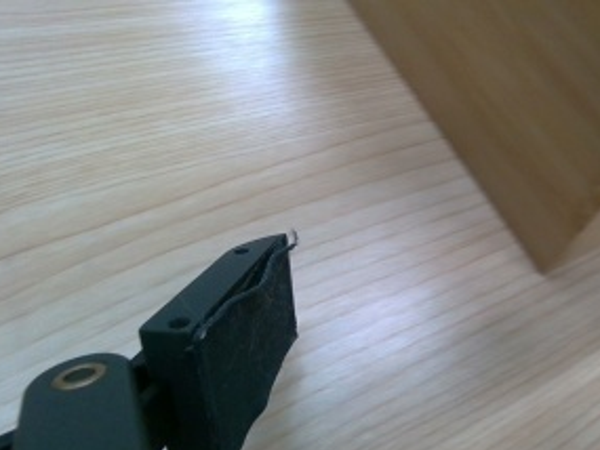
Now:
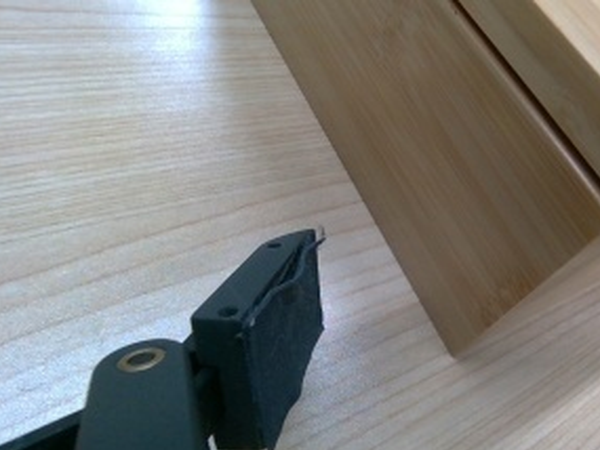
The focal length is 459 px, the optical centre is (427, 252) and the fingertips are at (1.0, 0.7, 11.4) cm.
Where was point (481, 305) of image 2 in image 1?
[572, 210]
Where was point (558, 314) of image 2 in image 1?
out of view
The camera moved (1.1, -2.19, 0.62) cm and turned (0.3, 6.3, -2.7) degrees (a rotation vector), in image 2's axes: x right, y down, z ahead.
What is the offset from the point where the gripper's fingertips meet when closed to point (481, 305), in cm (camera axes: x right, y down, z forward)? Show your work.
Match in image 1: (572, 210)
Lens distortion: small
Corrected for the turn = (572, 210) rotated by (-0.3, -6.3, 2.7) degrees = (520, 219)
Parallax in y = 219 − 305 = -86 px
Pixels from centre = 219 − 252 = -33 px
Depth = (focal length × move down − pixels from centre × move ahead) ÷ parallax = (459 × (-2.19) − (-33) × 0.62) ÷ (-86) = (-1005.21 − (-20.46)) ÷ (-86) = -984.75 ÷ (-86) = 11.5 cm
Right of the camera = (x − centre x) × depth ÷ focal length = (481 − 427) × 11.5 ÷ 459 = 1.4 cm
Down from the camera = (y − centre y) × depth ÷ focal length = (305 − 252) × 11.5 ÷ 459 = 1.3 cm
From the fingertips = (right, down, depth) − fingertips = (1.4, 1.3, 11.5) − (1.0, 0.7, 11.4) = (0.4, 0.6, 0.1) cm
Between the fingers? yes
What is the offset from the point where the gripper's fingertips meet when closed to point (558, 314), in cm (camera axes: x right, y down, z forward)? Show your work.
Match in image 1: out of view, so can't triangulate
Estimated depth ≈ 15.5 cm
Right of the camera = (x − centre x) × depth ÷ focal length = (558 − 427) × 15.5 ÷ 459 = 4.4 cm
Down from the camera = (y − centre y) × depth ÷ focal length = (314 − 252) × 15.5 ÷ 459 = 2.1 cm
From the fingertips = (right, down, depth) − fingertips = (4.4, 2.1, 15.5) − (1.0, 0.7, 11.4) = (3.4, 1.4, 4.1) cm
Between the fingers? no
